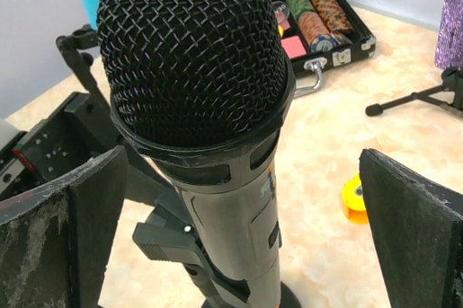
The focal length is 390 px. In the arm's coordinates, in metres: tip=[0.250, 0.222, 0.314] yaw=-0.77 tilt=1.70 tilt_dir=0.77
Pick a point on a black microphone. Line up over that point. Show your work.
Black microphone: at (191, 48)
Spot straight below the gripper: (243, 157)
Error right in the image: about 0.000 m
Error up in the image: about -0.018 m, after correcting for the viewing angle (in raw pixels, the point is above the landing spot)
Image right, in the arm's axes = (cos(yaw), sin(yaw)) = (cos(-0.77), sin(-0.77)) = (0.718, -0.696)
Image up, in the arm's axes = (-sin(yaw), cos(yaw)) = (0.696, 0.718)
Move = error right * image right + error up * image up = 0.000 * (0.718, -0.696) + (-0.018) * (0.696, 0.718) = (-0.013, -0.013) m
Goal = tip + move = (0.250, 0.222) + (-0.013, -0.013) = (0.237, 0.209) m
Distance to move = sqrt((-0.013)^2 + (-0.013)^2) = 0.018 m
Lined up already (within 0.02 m)? 0.018 < 0.02, so yes
